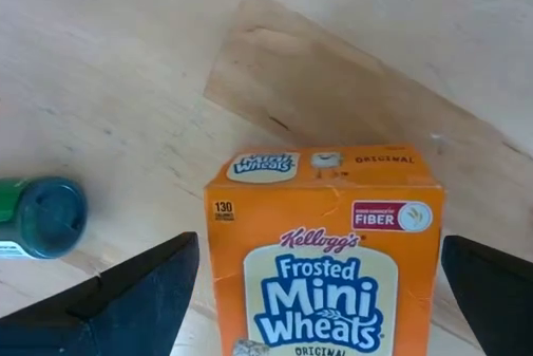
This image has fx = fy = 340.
So in this shot, is the orange box located at (324, 212) right or left of the green bottle?
A: left
B: right
B: right
Determine whether a 34 millimetres forward translation of the gripper leaves the fingertips short of the point level with the green bottle.
A: Yes
B: No
B: No
